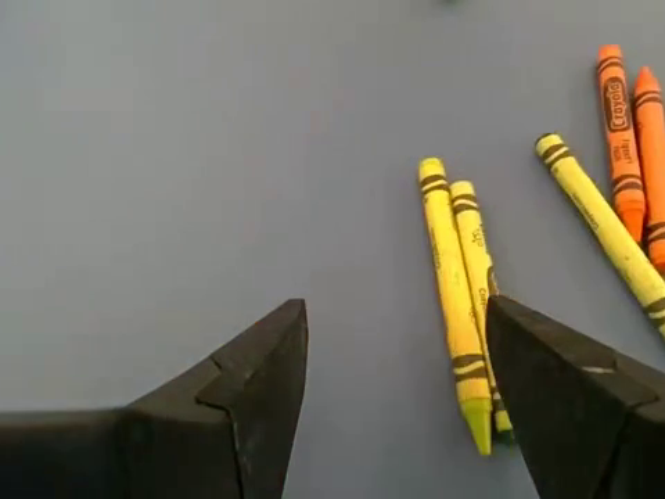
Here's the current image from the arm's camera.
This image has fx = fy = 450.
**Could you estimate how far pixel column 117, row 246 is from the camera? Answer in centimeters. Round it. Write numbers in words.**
fifteen centimetres

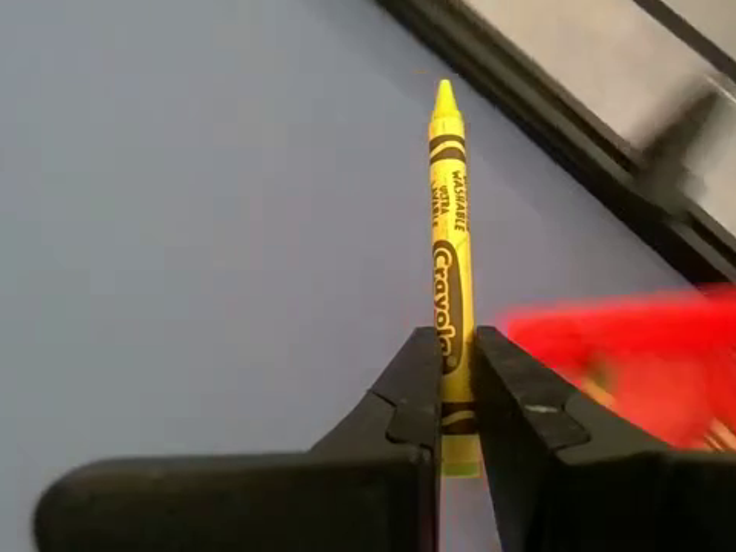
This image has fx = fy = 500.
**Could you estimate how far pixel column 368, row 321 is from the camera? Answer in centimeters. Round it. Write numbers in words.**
twenty centimetres

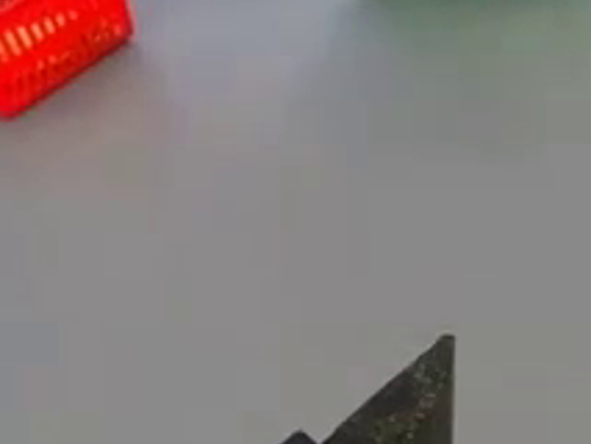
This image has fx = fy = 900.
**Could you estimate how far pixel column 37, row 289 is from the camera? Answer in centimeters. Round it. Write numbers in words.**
forty centimetres

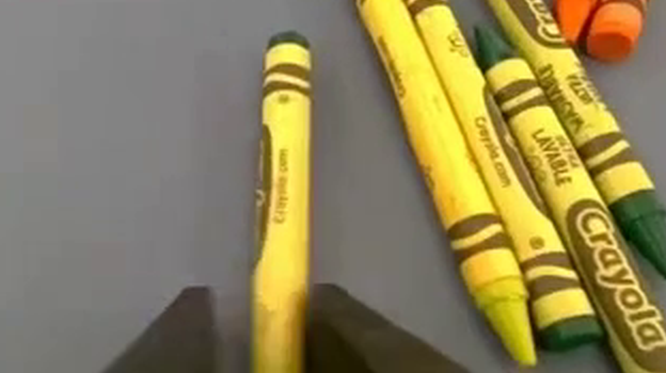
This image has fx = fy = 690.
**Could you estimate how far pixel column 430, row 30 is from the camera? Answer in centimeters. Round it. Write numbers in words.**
fourteen centimetres

